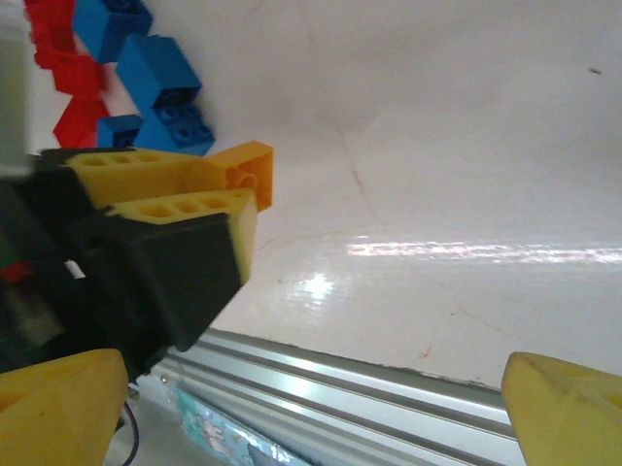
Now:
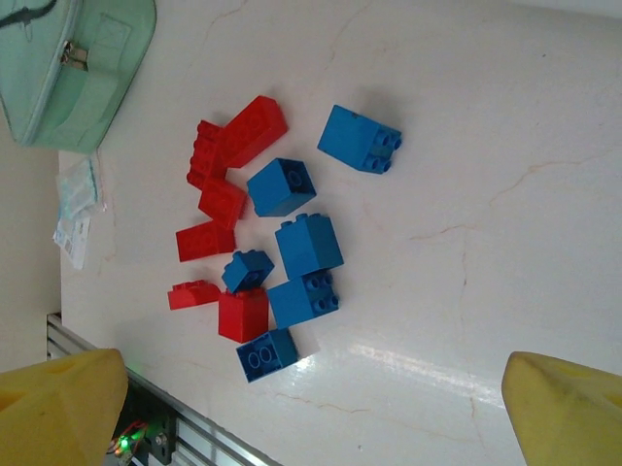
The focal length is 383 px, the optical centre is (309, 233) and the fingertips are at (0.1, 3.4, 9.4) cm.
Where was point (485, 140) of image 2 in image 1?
out of view
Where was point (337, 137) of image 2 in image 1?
out of view
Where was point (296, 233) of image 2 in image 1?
[129, 58]
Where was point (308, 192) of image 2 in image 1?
[139, 14]
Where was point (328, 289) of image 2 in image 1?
[193, 119]
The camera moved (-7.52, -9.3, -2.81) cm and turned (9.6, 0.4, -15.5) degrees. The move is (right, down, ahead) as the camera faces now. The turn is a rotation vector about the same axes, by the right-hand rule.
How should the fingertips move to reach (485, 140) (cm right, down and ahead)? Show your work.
Same point in image 1: out of view, so can't triangulate
Estimated depth ≈ 22.3 cm
Right of the camera ≈ 10.4 cm
Down from the camera ≈ -5.5 cm
From the fingertips = (right, down, depth) - fingertips = (10.4, -5.5, 22.3) - (0.1, 3.4, 9.4) = (10.3, -8.9, 12.9) cm
Between the fingers? no
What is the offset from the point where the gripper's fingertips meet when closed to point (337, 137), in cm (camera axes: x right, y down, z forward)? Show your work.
Same point in image 1: out of view, so can't triangulate
Estimated depth ≈ 25.0 cm
Right of the camera = (x - centre x) × depth / focal length = (337 - 309) × 25.0 / 383 = 1.8 cm
Down from the camera = (y - centre y) × depth / focal length = (137 - 233) × 25.0 / 383 = -6.3 cm
From the fingertips = (right, down, depth) - fingertips = (1.8, -6.3, 25.0) - (0.1, 3.4, 9.4) = (1.7, -9.7, 15.6) cm
Between the fingers? no
